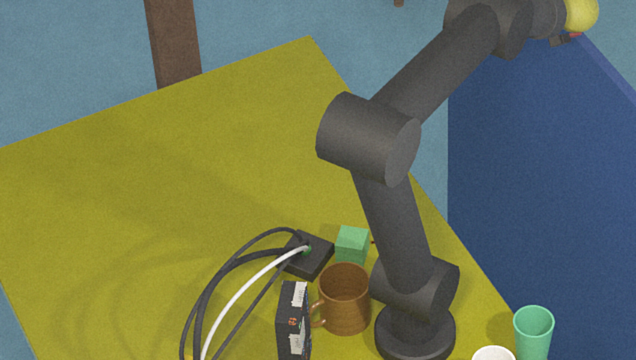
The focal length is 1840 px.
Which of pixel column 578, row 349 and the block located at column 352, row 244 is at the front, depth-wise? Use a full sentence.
Between pixel column 578, row 349 and the block located at column 352, row 244, the one closer to the camera is the block located at column 352, row 244.
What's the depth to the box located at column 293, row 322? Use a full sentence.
From where the picture was taken, the box located at column 293, row 322 is about 9.3 ft away.
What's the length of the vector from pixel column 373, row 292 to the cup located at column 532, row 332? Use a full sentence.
The 3D distance between pixel column 373, row 292 and the cup located at column 532, row 332 comes to 0.9 ft.
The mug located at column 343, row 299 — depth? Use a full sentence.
Seen from the camera, the mug located at column 343, row 299 lies at a depth of 10.1 ft.
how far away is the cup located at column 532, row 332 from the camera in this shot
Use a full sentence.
Looking through the camera, the cup located at column 532, row 332 is about 9.7 ft away.
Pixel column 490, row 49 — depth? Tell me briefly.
The scene depth at pixel column 490, row 49 is 9.3 ft.
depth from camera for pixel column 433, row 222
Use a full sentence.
From the lens, pixel column 433, row 222 is about 10.5 ft away.
